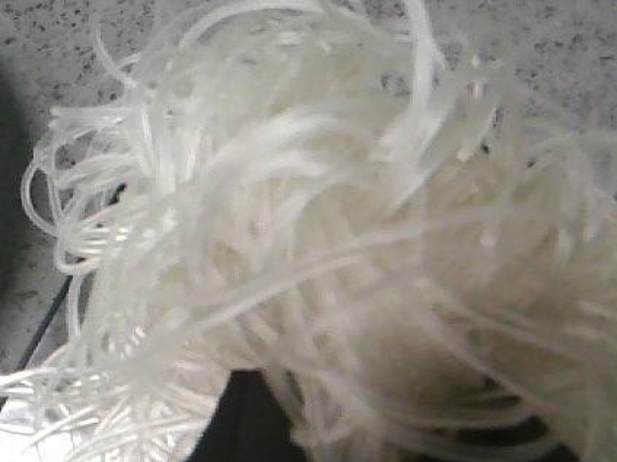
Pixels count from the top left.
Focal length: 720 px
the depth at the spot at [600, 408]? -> 9.9 centimetres
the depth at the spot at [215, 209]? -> 11.6 centimetres
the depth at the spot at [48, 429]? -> 17.8 centimetres
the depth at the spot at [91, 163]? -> 22.2 centimetres
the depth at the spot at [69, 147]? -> 22.9 centimetres
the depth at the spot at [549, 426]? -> 9.1 centimetres
